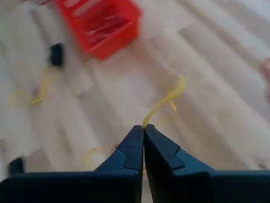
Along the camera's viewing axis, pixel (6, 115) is 36cm out.
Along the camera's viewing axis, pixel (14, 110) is 36cm out.
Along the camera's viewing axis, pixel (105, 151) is 30cm out.
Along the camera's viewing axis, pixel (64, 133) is 32cm out.
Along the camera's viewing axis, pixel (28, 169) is 31cm out.
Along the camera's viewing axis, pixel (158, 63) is 32cm out.
